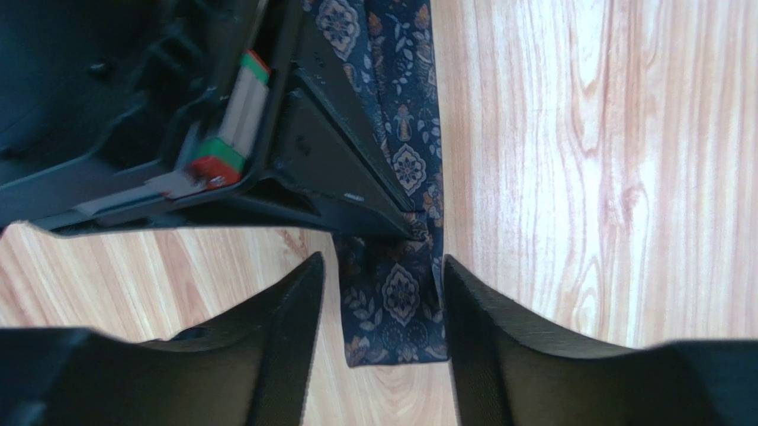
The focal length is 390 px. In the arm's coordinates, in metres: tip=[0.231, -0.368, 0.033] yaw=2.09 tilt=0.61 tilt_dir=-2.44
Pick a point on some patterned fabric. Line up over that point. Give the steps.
Patterned fabric: pixel (377, 30)
Spot straight below the gripper: (382, 265)
Offset right in the image: about -0.005 m
Offset up in the image: about 0.087 m
Image right, in the arm's axes = (cos(yaw), sin(yaw)) = (cos(2.09), sin(2.09)) = (-0.496, 0.868)
Image up, in the arm's axes = (-sin(yaw), cos(yaw)) = (-0.868, -0.496)
Move = offset right * image right + offset up * image up = -0.005 * (-0.496, 0.868) + 0.087 * (-0.868, -0.496) = (-0.073, -0.047) m
Target = tip + move = (0.231, -0.368) + (-0.073, -0.047) = (0.158, -0.415) m
Distance to move = sqrt((-0.073)^2 + (-0.047)^2) = 0.087 m
Lined up already (within 0.02 m)? 0.087 >= 0.02, so no
